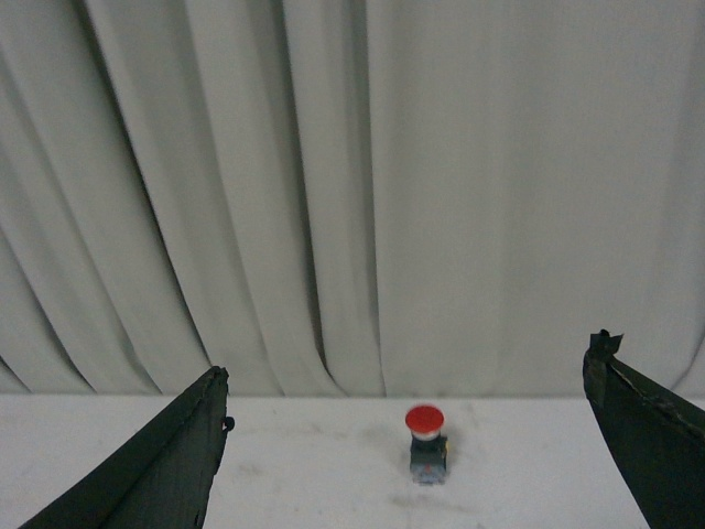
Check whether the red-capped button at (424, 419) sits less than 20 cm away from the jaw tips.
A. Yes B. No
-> B. No
